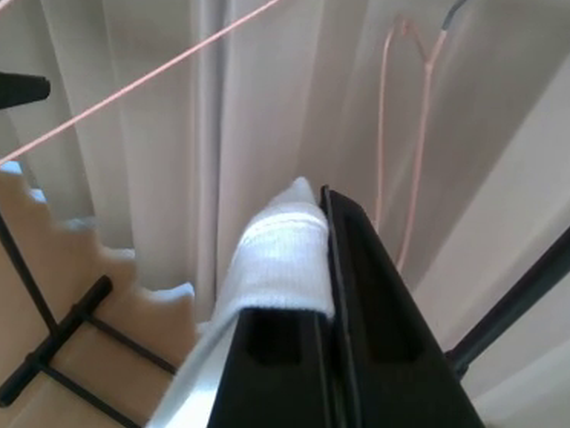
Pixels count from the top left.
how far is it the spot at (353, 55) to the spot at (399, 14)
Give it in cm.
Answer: 8.2
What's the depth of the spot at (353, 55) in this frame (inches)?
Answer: 24.1
